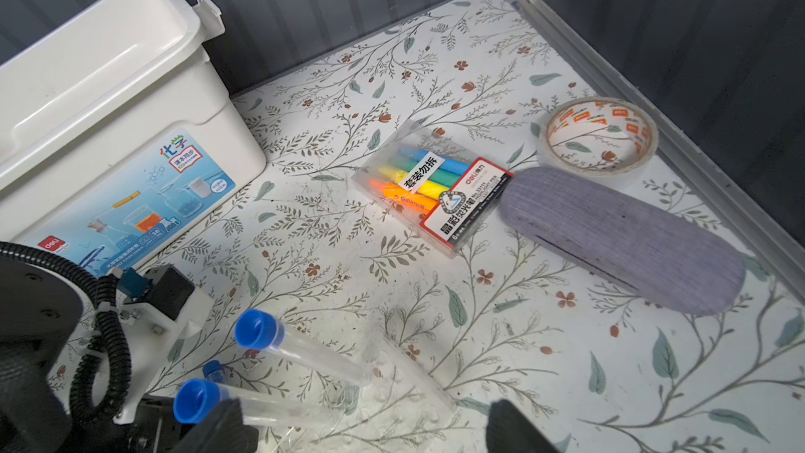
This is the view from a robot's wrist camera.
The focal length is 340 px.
approx. length of the blue cap at (260, 330) ... 2.1 centimeters.
required jaw opening for the purple case ... 5.9 centimeters.
depth reading for the white bin ... 29.1 centimeters.
point-to-point distance the white bin at (100, 132)–the tape roll at (598, 137) ... 45.6 centimeters.
